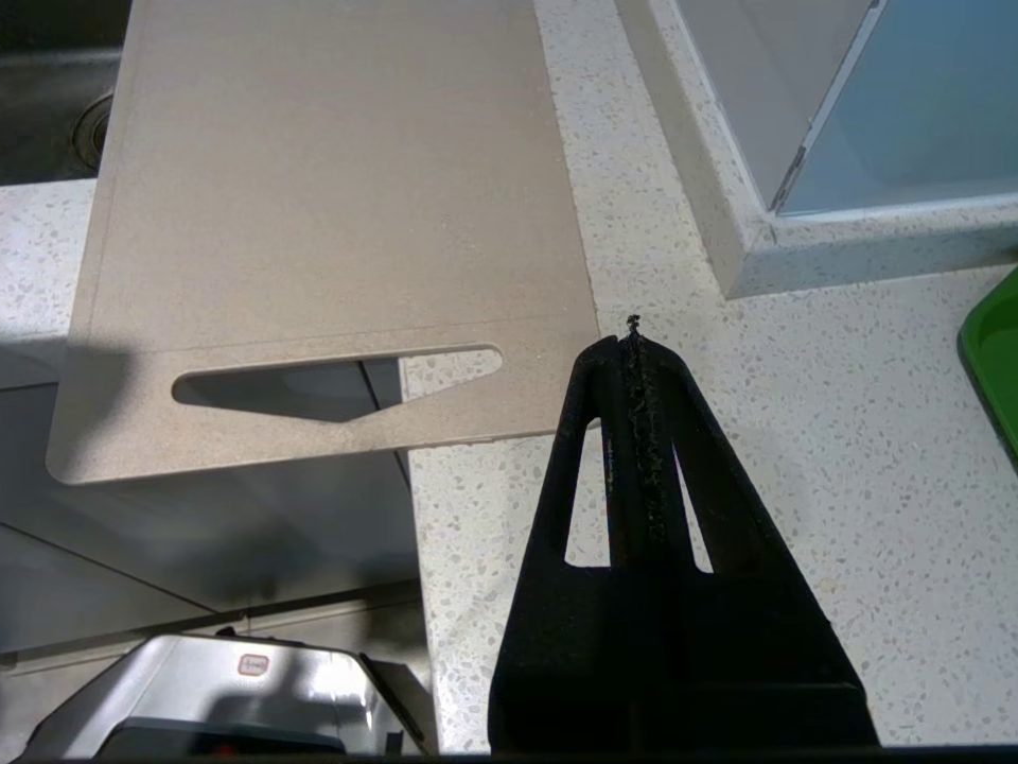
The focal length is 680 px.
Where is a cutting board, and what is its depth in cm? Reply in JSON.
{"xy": [335, 224], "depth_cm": 36.1}
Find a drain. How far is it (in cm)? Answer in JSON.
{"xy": [90, 125], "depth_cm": 64.5}
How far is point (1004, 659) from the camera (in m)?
0.286
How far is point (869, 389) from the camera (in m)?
0.343
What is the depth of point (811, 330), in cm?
35.7
